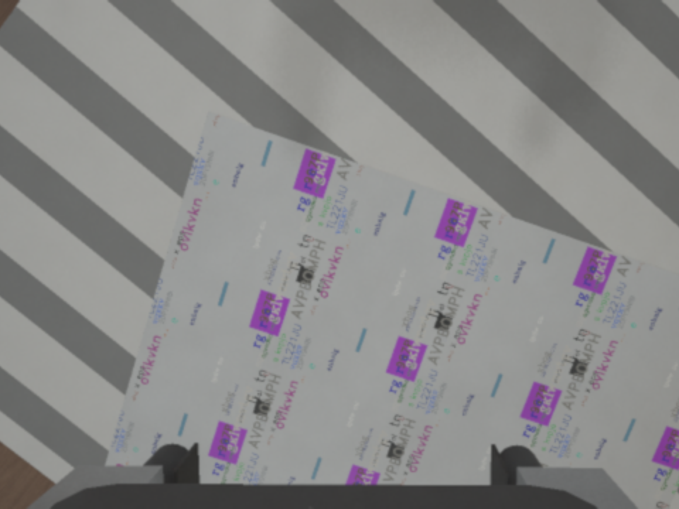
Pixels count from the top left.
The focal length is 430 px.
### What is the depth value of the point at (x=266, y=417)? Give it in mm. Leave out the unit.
232

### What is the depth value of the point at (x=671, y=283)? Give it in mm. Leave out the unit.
204

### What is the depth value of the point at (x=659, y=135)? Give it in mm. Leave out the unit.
198

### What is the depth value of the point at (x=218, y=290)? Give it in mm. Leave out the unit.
227

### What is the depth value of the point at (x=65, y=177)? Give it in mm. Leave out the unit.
228

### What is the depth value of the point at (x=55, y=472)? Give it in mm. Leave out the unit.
247

